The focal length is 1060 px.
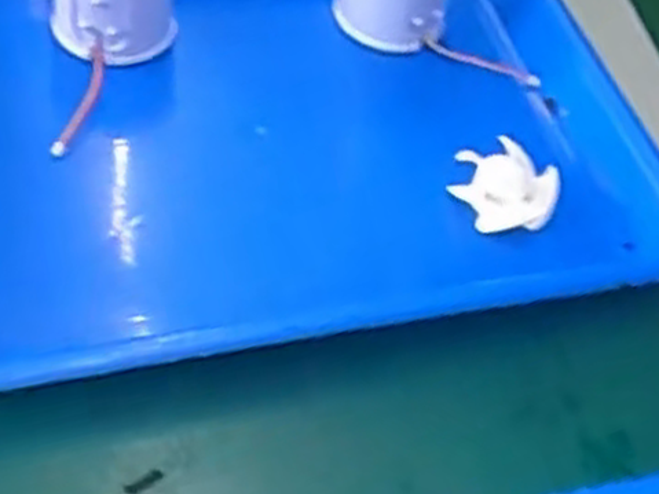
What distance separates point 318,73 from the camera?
0.520 meters

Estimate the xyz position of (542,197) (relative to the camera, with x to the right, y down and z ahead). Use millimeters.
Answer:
(92, -21, 457)

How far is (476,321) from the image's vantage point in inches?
15.75

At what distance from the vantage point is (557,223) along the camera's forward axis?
46.3 cm

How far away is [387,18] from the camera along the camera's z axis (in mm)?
513

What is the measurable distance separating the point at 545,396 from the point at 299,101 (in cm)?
19.3

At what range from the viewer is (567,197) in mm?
472

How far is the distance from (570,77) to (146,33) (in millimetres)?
203

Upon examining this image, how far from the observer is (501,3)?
1.831 ft

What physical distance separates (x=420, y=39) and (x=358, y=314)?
187mm

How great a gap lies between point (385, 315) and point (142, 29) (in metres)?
0.185

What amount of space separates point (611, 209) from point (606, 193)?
0.033 feet

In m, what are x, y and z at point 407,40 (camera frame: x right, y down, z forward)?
(0.038, -0.101, 0.520)

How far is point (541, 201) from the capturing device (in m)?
0.456

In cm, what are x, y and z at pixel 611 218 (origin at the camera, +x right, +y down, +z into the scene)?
(12.5, -1.3, 47.0)

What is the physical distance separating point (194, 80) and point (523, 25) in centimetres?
17.0

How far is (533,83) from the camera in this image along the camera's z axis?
20.63 inches

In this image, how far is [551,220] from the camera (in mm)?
462
